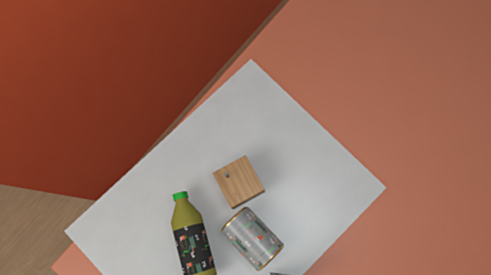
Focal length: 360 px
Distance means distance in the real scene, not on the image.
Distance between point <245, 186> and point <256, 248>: 12.2 cm
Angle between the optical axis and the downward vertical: 15°
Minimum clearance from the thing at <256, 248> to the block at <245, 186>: 1.0 cm
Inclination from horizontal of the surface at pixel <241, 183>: 0°
